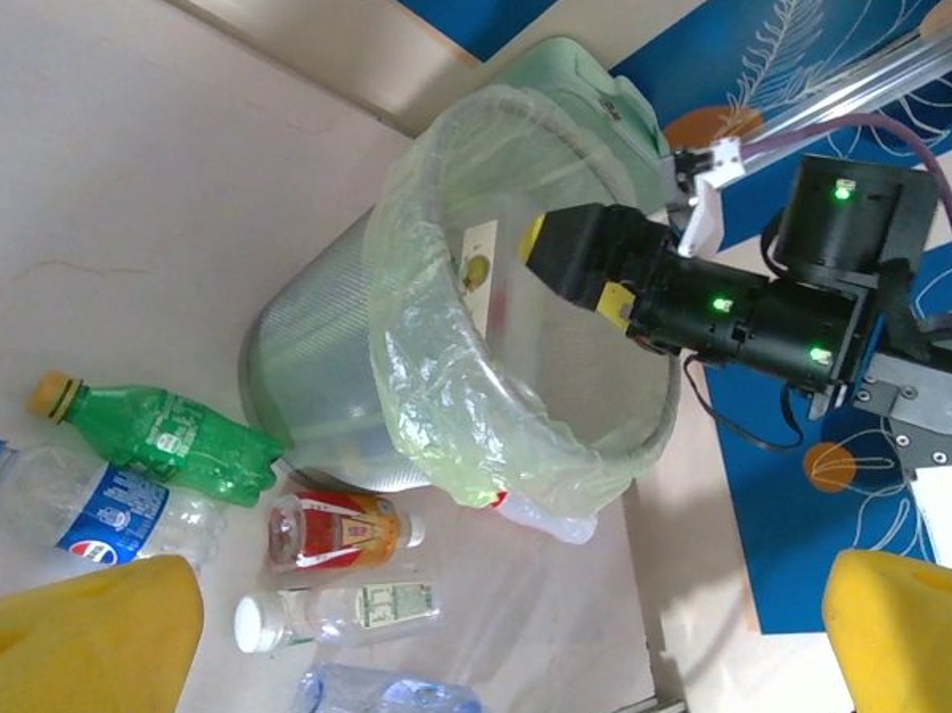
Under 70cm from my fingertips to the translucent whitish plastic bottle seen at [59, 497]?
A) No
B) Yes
B
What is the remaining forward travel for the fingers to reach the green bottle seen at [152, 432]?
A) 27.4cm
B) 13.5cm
A
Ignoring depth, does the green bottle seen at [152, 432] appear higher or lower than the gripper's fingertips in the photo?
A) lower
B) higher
B
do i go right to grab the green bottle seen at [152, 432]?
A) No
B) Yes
A
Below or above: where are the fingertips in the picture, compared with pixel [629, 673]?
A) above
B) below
A
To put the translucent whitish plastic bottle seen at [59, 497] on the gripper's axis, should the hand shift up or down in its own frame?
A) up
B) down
B
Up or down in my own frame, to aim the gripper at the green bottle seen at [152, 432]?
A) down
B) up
A
